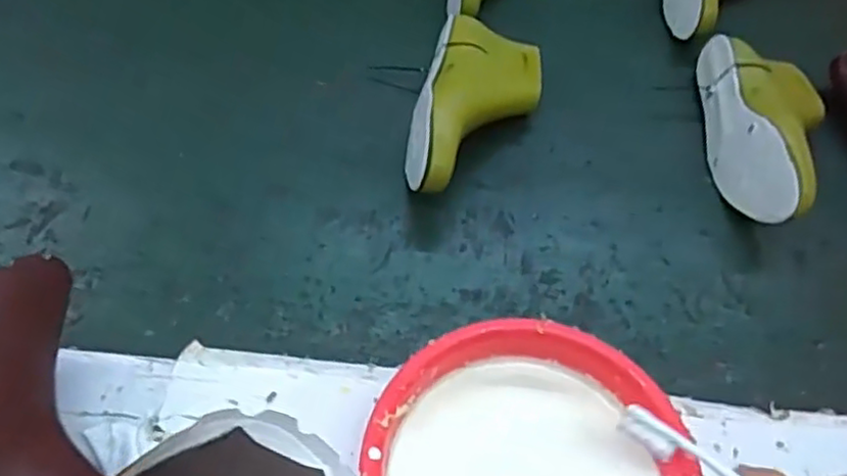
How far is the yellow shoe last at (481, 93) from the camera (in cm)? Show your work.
Edge pixels: (475, 18), (412, 191)
Real size: about 17.6 cm
Apparent size = sqrt((475 - 412)^2 + (191 - 18)^2) = 184 px
Focal length: about 690 px
Depth = focal length * real size / apparent size = 690 * 17.6 / 184 = 66.0 cm
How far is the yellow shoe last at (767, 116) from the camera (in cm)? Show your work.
Edge pixels: (741, 39), (765, 223)
Real size: about 18.1 cm
Apparent size = sqrt((765 - 741)^2 + (223 - 39)^2) = 186 px
Depth = focal length * real size / apparent size = 690 * 18.1 / 186 = 67.1 cm
